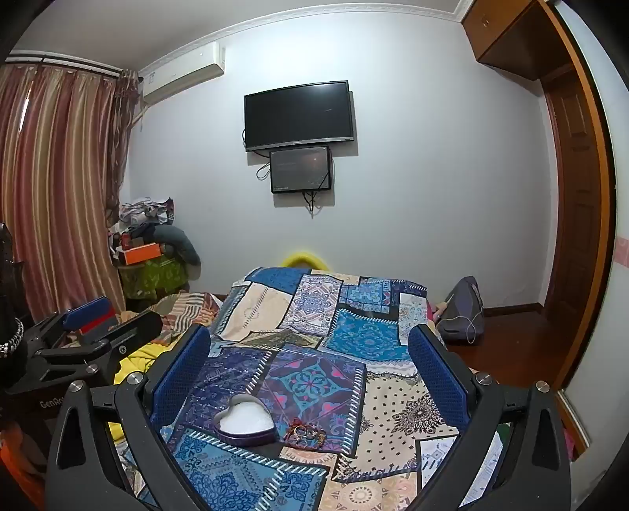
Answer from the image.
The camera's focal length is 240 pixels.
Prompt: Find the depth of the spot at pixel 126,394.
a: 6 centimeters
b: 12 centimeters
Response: a

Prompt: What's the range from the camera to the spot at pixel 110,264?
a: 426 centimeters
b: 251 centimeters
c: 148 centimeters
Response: c

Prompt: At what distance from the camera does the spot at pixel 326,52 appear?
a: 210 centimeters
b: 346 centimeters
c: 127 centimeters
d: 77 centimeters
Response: c

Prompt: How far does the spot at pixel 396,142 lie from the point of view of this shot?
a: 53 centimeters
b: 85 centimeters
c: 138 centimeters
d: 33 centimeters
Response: c

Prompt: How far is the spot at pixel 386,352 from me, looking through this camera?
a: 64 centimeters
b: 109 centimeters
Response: a

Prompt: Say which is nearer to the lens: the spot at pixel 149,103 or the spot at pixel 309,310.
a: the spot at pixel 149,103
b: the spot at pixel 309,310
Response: b

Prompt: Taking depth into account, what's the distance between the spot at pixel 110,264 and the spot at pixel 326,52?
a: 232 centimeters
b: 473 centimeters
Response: a

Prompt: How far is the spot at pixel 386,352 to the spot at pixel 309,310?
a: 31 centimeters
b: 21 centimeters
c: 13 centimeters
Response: a

